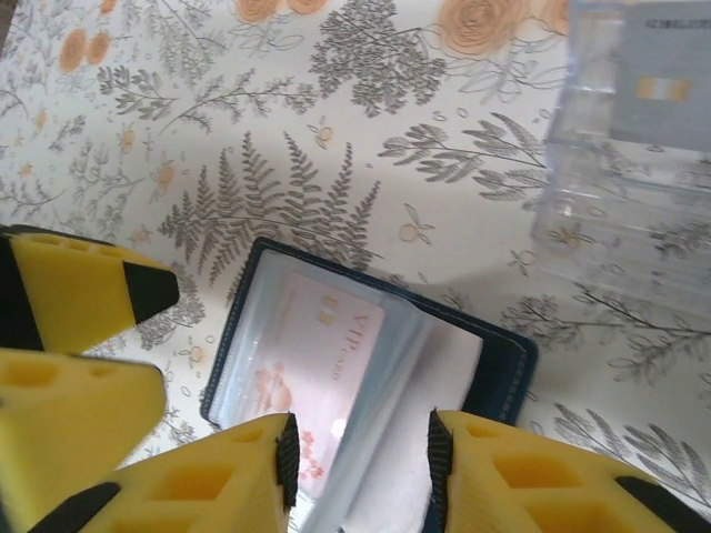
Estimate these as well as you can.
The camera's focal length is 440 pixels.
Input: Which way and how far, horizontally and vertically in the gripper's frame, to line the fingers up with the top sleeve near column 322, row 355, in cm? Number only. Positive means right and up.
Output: [-1.7, -4.6]
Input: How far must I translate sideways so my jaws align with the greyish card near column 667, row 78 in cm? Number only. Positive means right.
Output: 7.7
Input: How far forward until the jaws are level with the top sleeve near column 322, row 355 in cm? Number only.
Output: 8.9
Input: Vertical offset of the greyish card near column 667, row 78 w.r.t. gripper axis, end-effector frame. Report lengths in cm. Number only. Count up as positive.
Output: 6.9
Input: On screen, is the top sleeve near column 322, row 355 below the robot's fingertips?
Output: Nope
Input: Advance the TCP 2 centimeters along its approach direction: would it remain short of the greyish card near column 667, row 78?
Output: Yep
